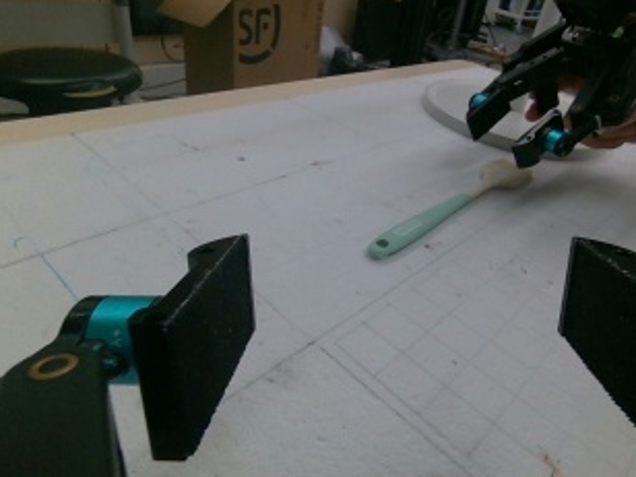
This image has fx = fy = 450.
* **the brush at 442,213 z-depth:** 11.6 in.
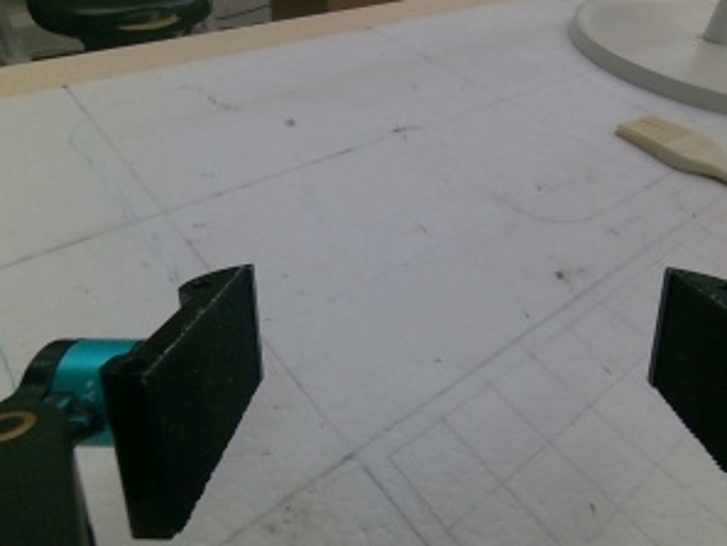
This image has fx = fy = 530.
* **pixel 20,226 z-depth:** 8.0 in.
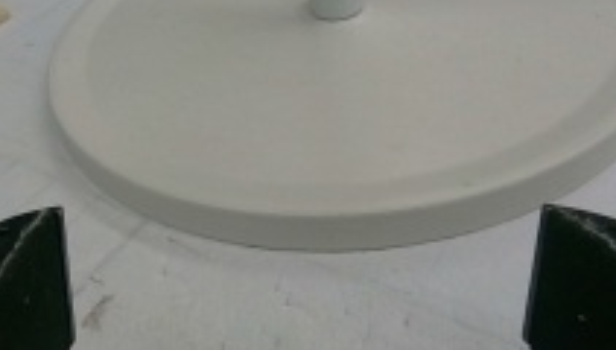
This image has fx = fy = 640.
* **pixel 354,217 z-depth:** 6.3 in.
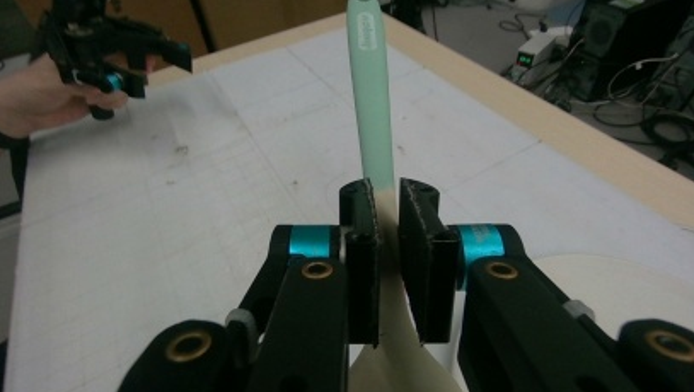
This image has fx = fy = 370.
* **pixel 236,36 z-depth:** 72.7 in.
